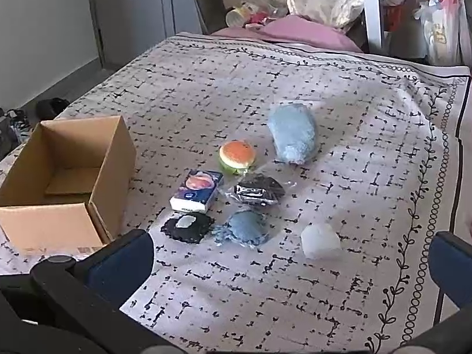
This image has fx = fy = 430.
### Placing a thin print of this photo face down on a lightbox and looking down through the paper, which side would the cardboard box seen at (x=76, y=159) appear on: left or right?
right

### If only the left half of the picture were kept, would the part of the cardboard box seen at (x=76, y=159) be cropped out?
no

